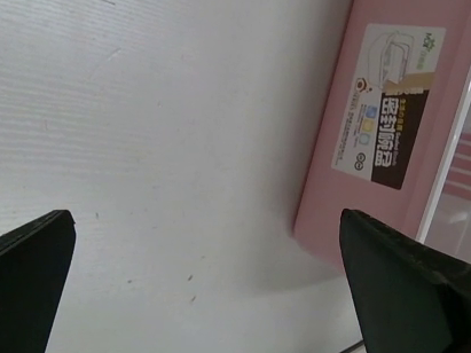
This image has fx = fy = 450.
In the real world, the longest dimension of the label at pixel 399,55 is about 0.15 m.
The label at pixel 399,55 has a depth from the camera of 0.42 m.
